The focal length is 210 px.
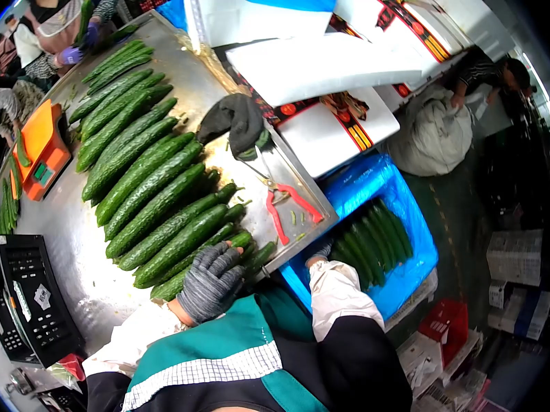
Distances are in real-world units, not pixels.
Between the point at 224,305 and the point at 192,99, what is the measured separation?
0.490 meters

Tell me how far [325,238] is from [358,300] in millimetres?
256

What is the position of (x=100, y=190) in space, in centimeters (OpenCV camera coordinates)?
(-39.1, -3.6, 35.4)

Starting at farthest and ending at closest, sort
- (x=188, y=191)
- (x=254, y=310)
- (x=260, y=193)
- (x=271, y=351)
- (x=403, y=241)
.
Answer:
(x=403, y=241) → (x=260, y=193) → (x=188, y=191) → (x=254, y=310) → (x=271, y=351)

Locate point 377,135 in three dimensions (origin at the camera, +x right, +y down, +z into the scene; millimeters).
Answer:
(313, -211, 560)

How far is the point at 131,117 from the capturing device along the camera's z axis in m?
0.373

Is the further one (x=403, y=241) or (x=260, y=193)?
(x=403, y=241)

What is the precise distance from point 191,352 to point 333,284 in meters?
0.341

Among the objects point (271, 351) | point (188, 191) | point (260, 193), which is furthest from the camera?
point (260, 193)

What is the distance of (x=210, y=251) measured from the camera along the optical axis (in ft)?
1.058

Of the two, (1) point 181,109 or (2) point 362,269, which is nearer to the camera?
(1) point 181,109

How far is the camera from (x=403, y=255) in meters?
0.649

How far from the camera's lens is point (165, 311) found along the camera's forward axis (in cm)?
27.3

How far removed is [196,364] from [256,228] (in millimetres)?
321

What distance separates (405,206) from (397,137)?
919 mm

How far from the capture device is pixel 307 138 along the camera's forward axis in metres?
0.539

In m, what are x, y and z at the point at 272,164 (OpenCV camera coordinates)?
(-0.006, -0.094, 0.471)

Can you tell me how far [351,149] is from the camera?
54.6cm

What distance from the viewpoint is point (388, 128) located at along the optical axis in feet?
1.860

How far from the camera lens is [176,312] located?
27.8cm

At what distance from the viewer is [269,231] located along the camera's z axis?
46.6 cm

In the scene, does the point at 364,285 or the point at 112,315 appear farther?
the point at 364,285

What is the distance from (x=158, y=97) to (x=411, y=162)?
4.724 feet
